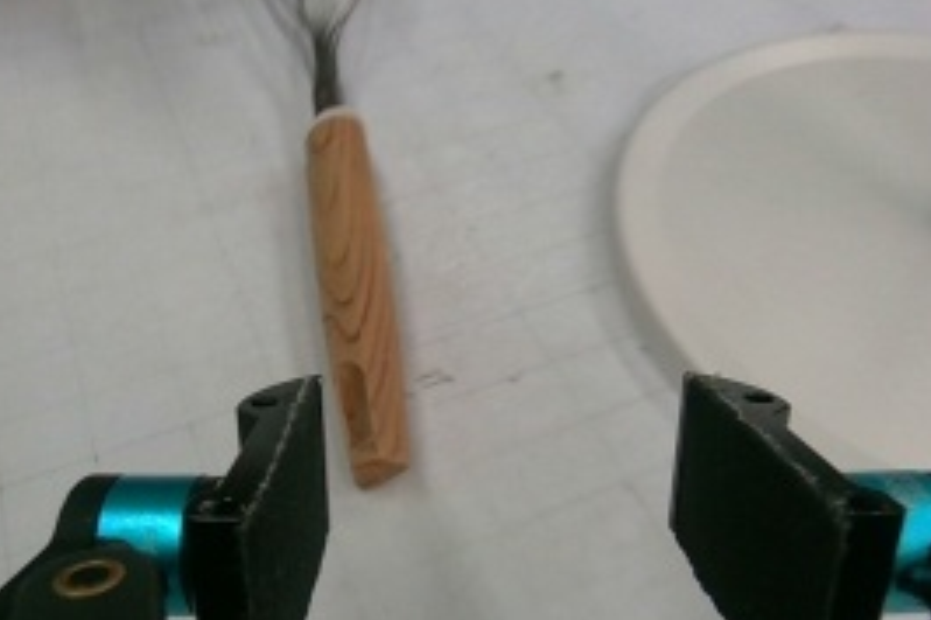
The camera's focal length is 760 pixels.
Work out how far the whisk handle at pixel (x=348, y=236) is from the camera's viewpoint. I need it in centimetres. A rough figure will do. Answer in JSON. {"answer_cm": 21}
